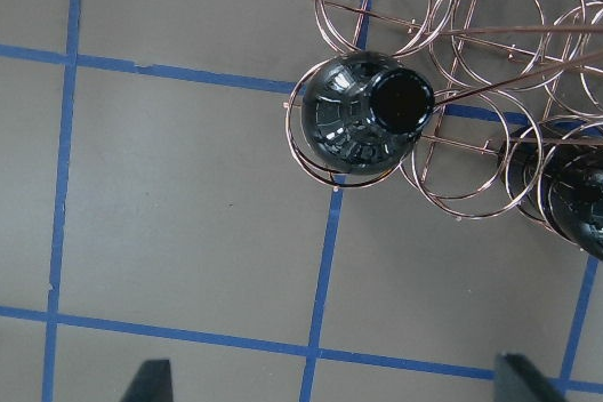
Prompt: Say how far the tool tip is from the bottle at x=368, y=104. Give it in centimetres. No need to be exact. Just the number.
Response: 10

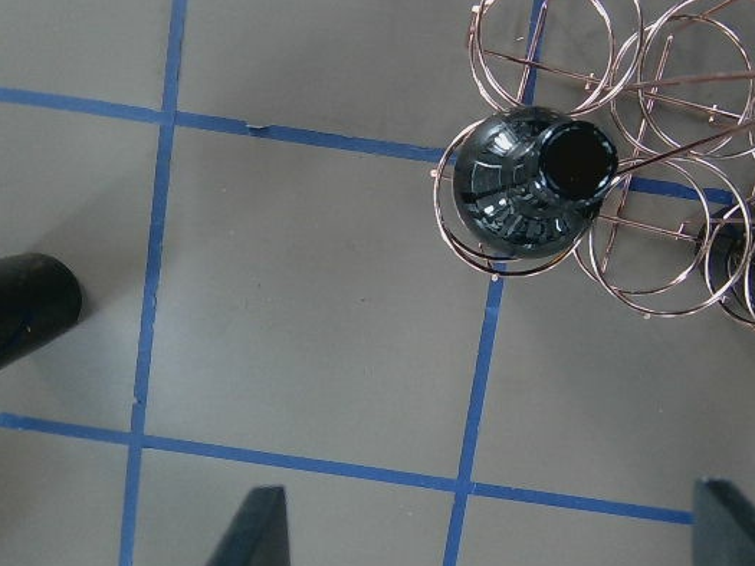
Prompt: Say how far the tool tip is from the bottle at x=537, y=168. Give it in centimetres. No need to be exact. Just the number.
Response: 10

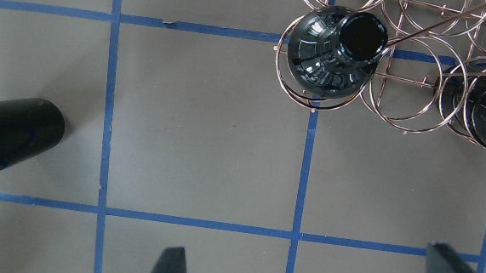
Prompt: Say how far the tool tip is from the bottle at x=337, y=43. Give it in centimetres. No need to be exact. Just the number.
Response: 11

